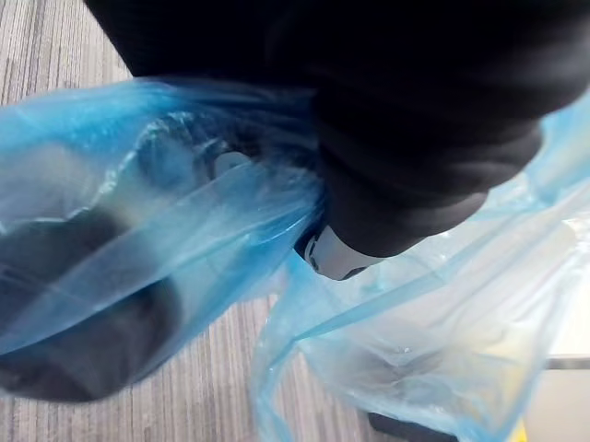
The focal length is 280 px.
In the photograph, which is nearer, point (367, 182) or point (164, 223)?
point (367, 182)

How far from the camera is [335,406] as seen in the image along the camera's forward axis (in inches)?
35.07

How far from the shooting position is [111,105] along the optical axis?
10.3 centimetres

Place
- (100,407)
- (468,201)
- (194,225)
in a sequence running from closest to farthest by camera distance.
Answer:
(468,201) < (194,225) < (100,407)

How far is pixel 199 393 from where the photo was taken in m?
0.600

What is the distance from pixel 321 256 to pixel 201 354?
2.079 feet

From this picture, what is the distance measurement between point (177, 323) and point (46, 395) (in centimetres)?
10.6

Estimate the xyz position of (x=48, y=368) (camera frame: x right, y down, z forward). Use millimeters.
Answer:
(-125, 69, 136)

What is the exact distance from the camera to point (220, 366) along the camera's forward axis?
2.118 ft

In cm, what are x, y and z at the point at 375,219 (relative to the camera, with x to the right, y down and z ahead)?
(1.9, -0.2, 7.0)

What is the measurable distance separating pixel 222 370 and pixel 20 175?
637 millimetres

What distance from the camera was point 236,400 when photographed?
654mm

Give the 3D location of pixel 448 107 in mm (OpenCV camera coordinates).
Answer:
(25, -20, 46)

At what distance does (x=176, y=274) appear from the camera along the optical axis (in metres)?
0.110

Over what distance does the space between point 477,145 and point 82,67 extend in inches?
31.44

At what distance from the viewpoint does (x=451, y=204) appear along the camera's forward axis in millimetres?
67

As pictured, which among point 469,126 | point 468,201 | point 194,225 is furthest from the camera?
point 194,225

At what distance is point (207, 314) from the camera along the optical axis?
5.19 inches

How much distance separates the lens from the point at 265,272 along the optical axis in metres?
0.109

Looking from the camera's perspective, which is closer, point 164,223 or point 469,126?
point 469,126

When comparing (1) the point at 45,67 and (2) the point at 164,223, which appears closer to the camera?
(2) the point at 164,223

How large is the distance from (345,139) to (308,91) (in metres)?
0.017

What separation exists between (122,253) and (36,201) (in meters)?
0.054
